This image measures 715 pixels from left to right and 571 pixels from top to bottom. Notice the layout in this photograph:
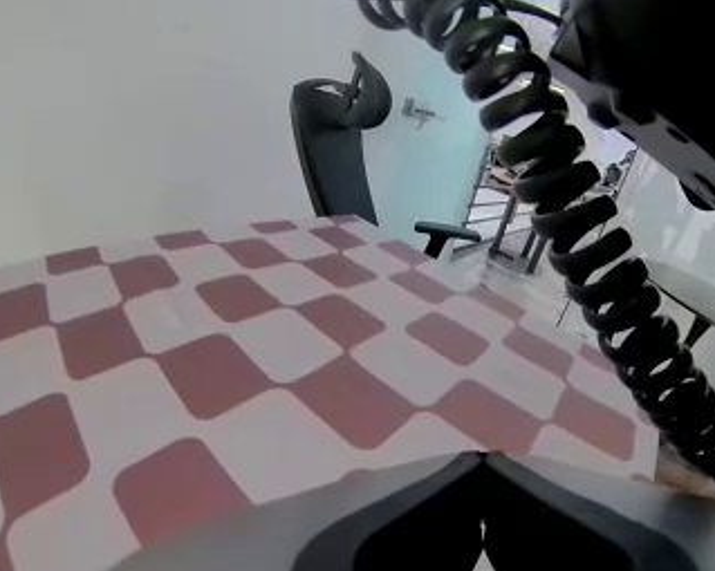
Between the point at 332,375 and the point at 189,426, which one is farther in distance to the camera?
the point at 332,375

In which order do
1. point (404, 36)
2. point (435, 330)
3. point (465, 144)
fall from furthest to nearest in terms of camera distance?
1. point (465, 144)
2. point (404, 36)
3. point (435, 330)

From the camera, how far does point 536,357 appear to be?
0.341 meters

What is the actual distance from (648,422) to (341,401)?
12.27 inches

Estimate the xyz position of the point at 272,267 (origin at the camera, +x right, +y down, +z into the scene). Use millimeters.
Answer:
(-106, -22, 438)

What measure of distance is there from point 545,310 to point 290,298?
7.940 feet

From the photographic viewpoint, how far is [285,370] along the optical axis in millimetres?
287

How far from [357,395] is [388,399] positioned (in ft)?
0.083

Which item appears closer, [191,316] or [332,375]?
[332,375]

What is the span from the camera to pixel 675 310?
4.231ft

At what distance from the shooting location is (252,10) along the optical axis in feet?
2.732

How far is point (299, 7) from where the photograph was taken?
90.6 centimetres

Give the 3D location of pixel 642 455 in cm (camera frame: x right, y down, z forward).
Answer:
(24.3, 16.1, 21.2)

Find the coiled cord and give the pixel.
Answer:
(604,274)

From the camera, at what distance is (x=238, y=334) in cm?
31.8

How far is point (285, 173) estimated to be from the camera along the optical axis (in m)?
1.202

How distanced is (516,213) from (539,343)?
3.051 meters

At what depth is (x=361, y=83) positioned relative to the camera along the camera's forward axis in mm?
702
